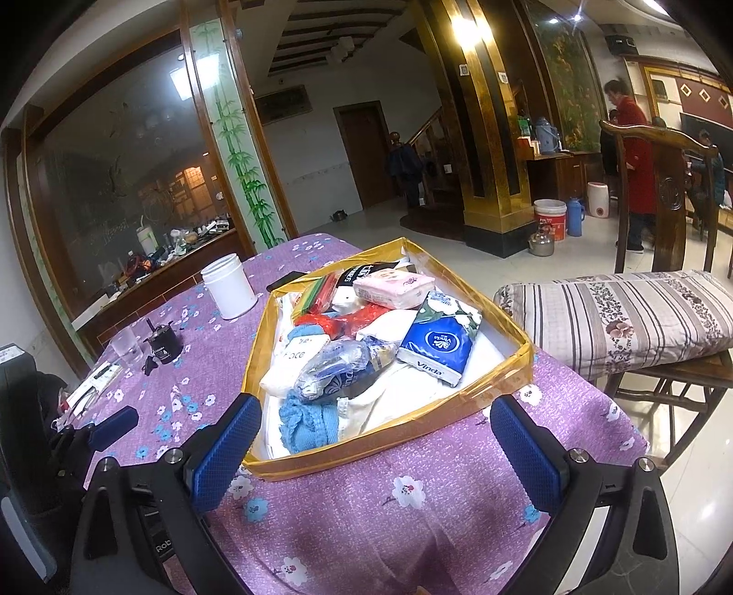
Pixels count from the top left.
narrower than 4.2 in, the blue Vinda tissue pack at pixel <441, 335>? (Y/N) Y
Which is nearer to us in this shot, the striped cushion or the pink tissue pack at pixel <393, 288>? the pink tissue pack
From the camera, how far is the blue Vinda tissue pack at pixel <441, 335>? approx. 8.5 in
